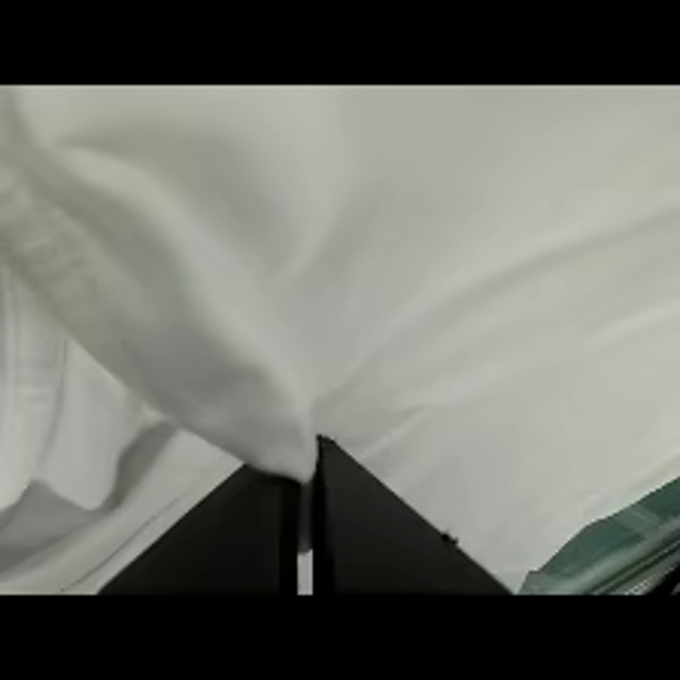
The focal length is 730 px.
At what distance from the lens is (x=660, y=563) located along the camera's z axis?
608 mm

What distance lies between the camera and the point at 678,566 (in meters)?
0.656
